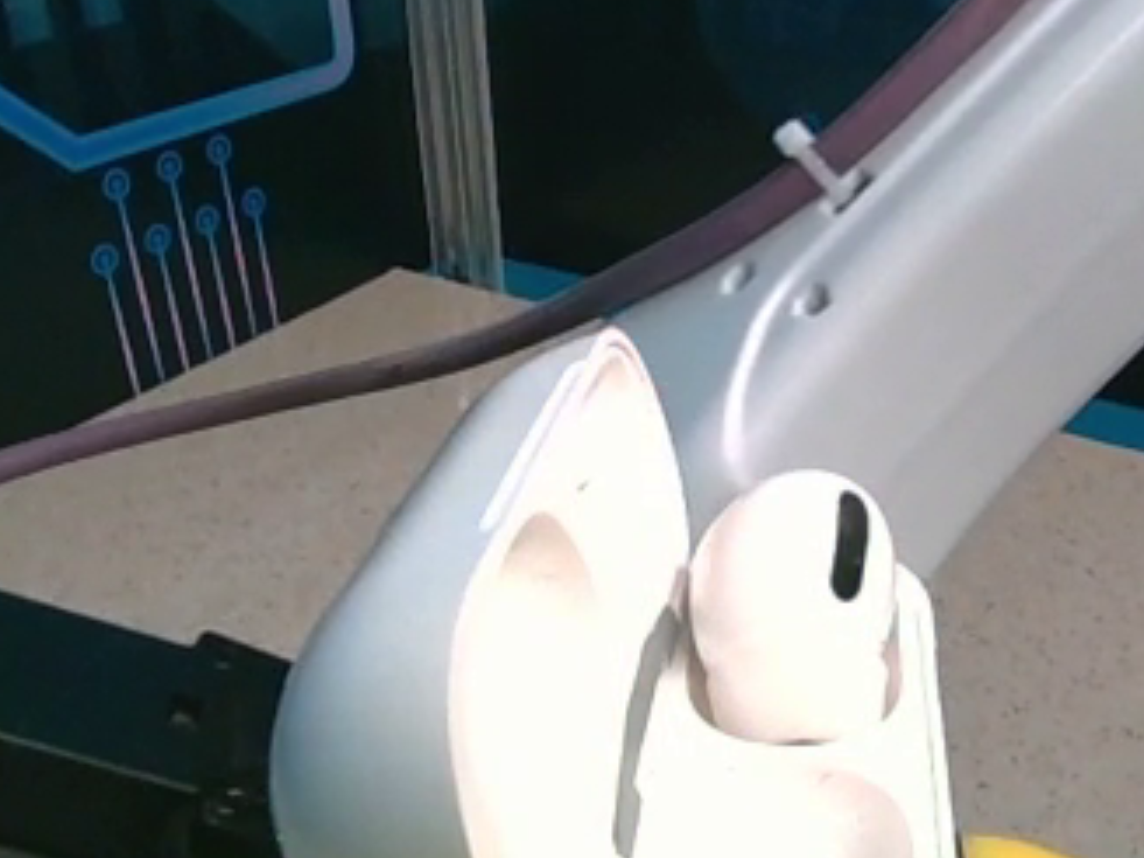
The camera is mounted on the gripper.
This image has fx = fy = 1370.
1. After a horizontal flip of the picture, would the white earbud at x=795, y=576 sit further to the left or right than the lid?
left
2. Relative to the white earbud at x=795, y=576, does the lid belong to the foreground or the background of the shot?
the foreground
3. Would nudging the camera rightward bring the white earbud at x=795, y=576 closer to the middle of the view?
yes
